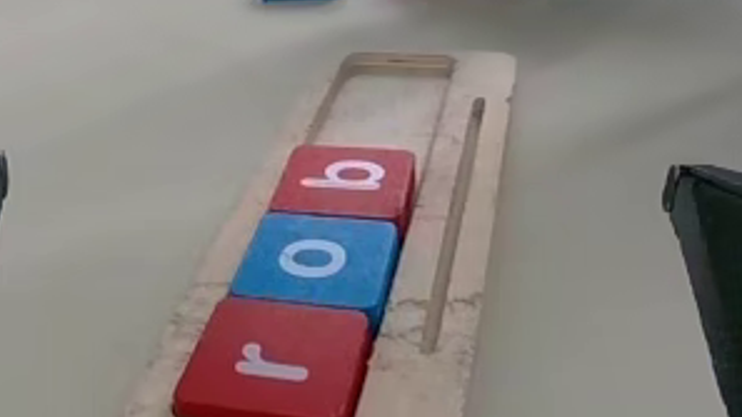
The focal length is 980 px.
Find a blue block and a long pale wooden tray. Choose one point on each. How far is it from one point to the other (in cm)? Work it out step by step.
Blue block: pixel (303, 260), depth ~ 19.7 cm
Long pale wooden tray: pixel (435, 106), depth ~ 26.5 cm
Difference across the image ~ 5.1 cm
Depth difference = 26.5 - 19.7 = 6.8 cm
Straight-line distance = sqrt(difference across the image**2 + depth difference**2) = sqrt(5.1**2 + 6.8**2) = 8.5 cm
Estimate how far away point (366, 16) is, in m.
0.334
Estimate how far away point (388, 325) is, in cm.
18.4
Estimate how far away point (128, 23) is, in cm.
34.8
